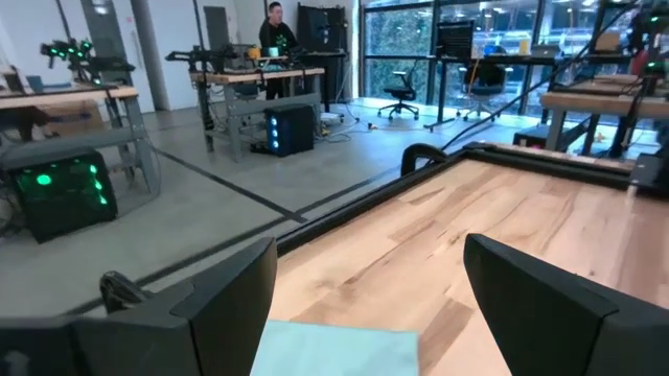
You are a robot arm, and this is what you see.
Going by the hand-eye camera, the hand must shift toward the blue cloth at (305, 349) down.
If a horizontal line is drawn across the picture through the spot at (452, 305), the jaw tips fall above it.
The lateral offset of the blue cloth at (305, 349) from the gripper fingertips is 3.9 cm to the left.
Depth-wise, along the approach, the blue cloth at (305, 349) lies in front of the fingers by 13.3 cm.
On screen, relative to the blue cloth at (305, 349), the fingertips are higher.
